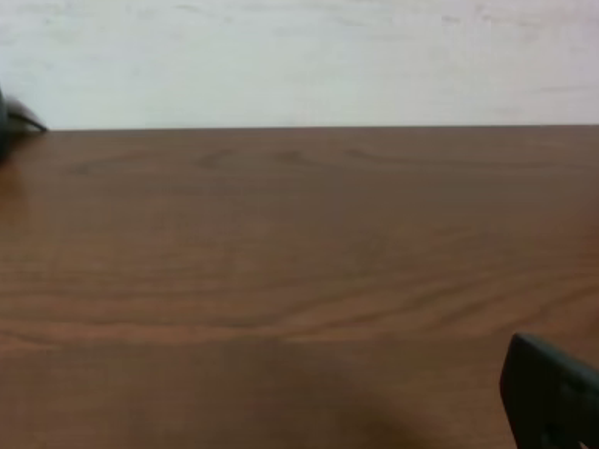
(1) how far is the point at (311,192) from the point at (141,329) in real life
(A) 22.0 cm
(B) 30.9 cm
Solution: A
(2) how far is the point at (439,40) from the point at (295,6) in real life
(A) 16.8 cm
(B) 8.3 cm
(C) 4.1 cm
(D) 33.8 cm
Solution: A
(3) how far is the point at (585,425) from the point at (568,371) in real life
Solution: 0.8 cm
(4) Camera-to-point at (311,192) range?
(A) 47.7 cm
(B) 33.6 cm
(C) 23.7 cm
(D) 67.6 cm
Solution: A
(5) Give me the range from the camera to the point at (295,6).
(A) 53.0 cm
(B) 25.8 cm
Solution: A
